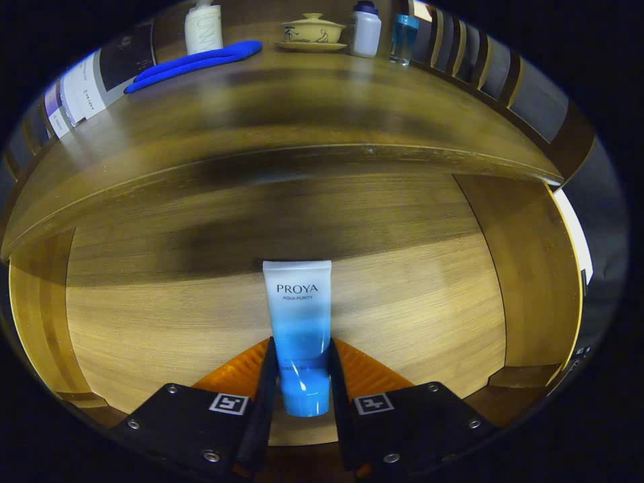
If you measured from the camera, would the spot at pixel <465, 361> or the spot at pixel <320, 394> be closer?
The spot at pixel <320, 394>.
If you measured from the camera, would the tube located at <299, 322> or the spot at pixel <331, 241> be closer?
The tube located at <299, 322>.
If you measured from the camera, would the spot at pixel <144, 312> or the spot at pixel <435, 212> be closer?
The spot at pixel <144, 312>.
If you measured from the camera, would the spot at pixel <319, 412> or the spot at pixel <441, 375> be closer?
The spot at pixel <319, 412>.
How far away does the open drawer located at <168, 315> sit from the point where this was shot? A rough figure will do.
139 mm.
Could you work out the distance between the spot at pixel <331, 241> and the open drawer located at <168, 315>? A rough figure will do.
154 mm.
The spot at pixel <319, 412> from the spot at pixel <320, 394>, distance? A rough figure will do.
22 mm.
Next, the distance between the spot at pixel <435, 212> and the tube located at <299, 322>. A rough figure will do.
169 mm.
